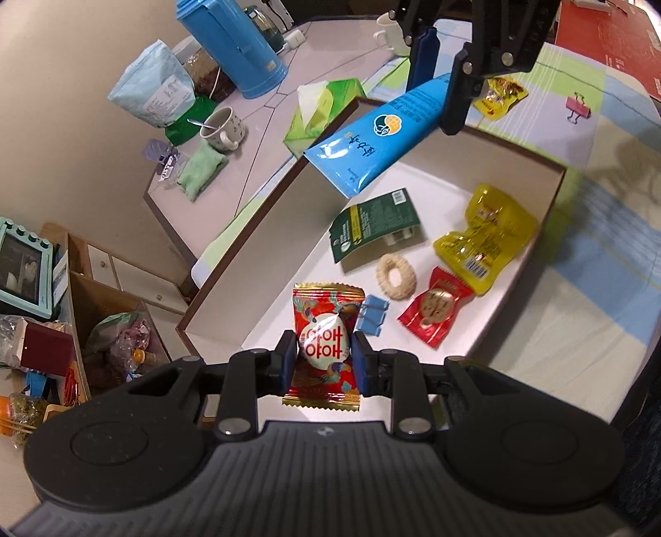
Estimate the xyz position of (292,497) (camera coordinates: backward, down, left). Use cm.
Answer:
(-3.8, 3.8, 0.5)

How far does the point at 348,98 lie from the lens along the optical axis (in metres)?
0.427

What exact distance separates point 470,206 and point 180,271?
4.921 ft

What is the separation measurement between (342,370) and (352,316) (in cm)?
2.9

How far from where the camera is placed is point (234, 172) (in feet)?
1.892

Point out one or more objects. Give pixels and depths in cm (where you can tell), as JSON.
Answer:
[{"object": "brown box", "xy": [550, 193]}, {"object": "red candy packet", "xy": [326, 326], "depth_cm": 15.6}]

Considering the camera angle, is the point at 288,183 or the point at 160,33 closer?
the point at 288,183

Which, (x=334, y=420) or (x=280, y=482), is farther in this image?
(x=334, y=420)

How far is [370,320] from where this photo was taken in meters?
0.338

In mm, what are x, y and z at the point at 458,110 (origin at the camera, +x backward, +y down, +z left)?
(-158, -92, -81)

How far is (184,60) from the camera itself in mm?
612

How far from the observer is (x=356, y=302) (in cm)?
16.3

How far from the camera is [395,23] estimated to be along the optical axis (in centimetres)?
46.2

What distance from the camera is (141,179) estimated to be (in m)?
1.126

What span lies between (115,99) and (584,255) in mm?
972

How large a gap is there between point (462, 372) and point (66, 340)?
0.891 meters

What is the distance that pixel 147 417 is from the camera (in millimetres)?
54

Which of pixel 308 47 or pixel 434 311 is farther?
pixel 308 47
